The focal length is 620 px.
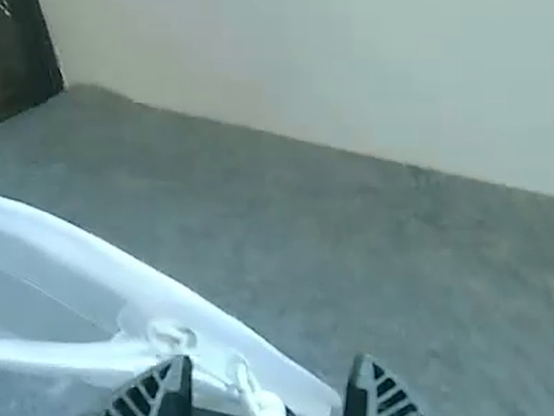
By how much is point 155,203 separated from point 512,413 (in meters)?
0.315

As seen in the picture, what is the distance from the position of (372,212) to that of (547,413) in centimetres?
19.7

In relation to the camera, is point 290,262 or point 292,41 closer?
point 290,262

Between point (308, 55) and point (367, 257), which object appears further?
point (308, 55)

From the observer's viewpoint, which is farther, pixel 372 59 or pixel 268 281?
pixel 372 59

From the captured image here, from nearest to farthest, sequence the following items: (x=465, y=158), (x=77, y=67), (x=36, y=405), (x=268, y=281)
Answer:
(x=36, y=405)
(x=268, y=281)
(x=465, y=158)
(x=77, y=67)

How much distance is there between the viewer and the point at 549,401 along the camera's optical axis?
1.058 feet

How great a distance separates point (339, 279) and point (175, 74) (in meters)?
0.336

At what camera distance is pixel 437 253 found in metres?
0.426

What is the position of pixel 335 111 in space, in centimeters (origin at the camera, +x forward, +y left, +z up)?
(55.4, -5.1, 8.4)

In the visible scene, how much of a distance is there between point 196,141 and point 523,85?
287 mm

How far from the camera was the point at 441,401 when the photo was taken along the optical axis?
32.8 cm

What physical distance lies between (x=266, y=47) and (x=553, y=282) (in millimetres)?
310

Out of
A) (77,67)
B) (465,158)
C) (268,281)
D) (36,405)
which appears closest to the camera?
(36,405)

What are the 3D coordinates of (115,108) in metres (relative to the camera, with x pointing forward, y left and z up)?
(0.674, 0.176, 0.108)

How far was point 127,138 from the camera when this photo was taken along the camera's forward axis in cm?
61.2

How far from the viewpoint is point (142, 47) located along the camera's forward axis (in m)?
0.657

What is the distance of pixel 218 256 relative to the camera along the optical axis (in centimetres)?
44.4

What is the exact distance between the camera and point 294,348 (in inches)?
14.43

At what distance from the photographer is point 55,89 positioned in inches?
30.28

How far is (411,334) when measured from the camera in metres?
0.368

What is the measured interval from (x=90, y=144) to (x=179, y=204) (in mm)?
161

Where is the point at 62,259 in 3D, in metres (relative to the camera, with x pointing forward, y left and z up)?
(0.186, 0.066, -0.016)
